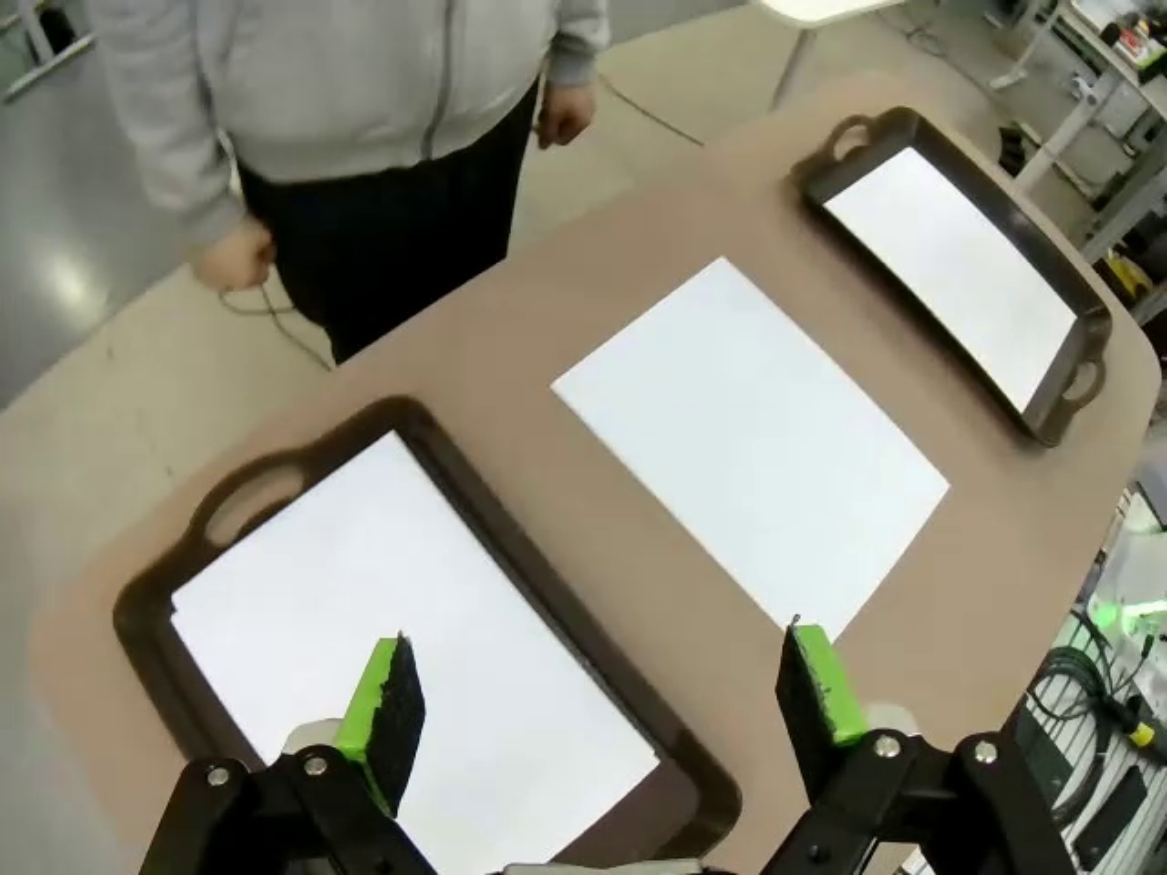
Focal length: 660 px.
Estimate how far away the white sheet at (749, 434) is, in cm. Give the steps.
Physical span ≈ 30.0 cm
Edges: (639, 318), (884, 575)
Span in pixels = √((884 − 639)² + (575 − 318)²) = 355 px
Depth = focal length × physical span / span in pixels = 660 × 30.0 / 355 = 55.8 cm
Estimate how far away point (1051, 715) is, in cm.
63.8
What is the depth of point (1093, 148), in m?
2.430
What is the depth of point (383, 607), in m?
0.438
